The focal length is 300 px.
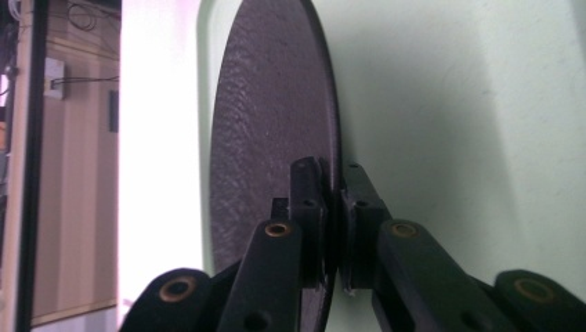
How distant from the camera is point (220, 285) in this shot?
6.1 centimetres

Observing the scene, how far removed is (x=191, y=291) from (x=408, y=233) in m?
0.050

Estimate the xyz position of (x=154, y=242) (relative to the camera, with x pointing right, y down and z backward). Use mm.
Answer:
(-180, 99, -386)

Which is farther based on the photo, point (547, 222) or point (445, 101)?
point (445, 101)

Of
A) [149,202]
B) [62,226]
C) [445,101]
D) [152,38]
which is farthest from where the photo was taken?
[62,226]

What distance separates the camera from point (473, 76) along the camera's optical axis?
0.416 ft

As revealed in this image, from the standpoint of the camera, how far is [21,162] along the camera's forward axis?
1.154 m

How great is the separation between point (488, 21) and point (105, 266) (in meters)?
1.603

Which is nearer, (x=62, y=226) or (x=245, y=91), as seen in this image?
(x=245, y=91)

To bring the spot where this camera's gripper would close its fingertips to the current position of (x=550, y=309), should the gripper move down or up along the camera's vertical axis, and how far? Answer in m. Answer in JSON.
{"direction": "down", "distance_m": 0.018}

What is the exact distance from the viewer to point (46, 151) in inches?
49.86

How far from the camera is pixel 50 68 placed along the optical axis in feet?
4.340

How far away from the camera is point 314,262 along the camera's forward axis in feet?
0.262

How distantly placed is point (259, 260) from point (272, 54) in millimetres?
140

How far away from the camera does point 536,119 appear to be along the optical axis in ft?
0.364

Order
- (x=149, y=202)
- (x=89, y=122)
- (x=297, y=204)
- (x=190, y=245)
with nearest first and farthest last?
(x=297, y=204) < (x=190, y=245) < (x=149, y=202) < (x=89, y=122)

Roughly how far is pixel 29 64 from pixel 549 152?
1663 millimetres

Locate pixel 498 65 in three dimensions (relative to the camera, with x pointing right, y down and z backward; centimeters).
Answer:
(8.3, -4.1, -12.0)

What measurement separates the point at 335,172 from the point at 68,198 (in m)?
1.560

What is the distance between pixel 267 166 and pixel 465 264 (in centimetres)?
11.6

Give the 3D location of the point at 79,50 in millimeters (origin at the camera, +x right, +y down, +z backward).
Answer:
(-1015, -549, -1410)

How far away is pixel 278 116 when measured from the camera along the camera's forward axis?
17.4 centimetres

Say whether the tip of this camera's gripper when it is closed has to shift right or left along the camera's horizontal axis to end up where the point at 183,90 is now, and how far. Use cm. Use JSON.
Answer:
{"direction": "left", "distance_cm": 13.8}

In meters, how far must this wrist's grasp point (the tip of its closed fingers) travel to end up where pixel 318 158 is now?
0.010

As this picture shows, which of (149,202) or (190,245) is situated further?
(149,202)

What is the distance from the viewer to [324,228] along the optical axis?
0.082 meters

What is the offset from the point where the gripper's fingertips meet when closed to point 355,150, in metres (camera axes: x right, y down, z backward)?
(0.025, -0.016, -0.054)
